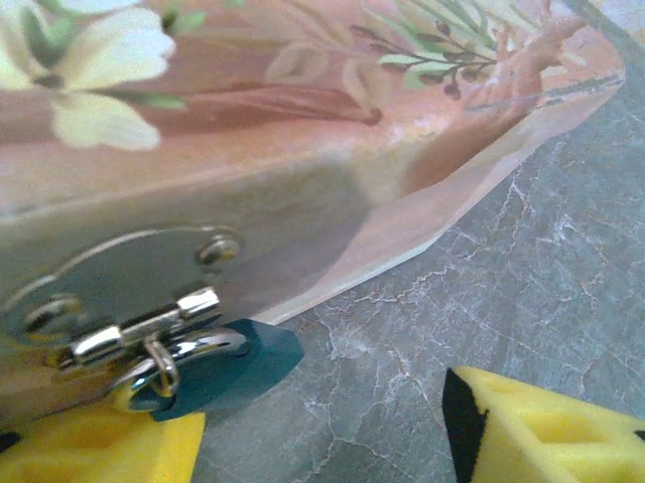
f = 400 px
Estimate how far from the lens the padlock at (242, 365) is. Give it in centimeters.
6.8 centimeters, roughly.
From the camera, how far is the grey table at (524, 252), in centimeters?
About 17.9 centimeters from the camera.
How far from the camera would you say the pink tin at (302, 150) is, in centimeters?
That's 4.5 centimeters.
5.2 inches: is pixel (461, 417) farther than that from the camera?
no
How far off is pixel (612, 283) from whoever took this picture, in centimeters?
About 19.0 centimeters.
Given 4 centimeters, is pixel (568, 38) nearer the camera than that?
no
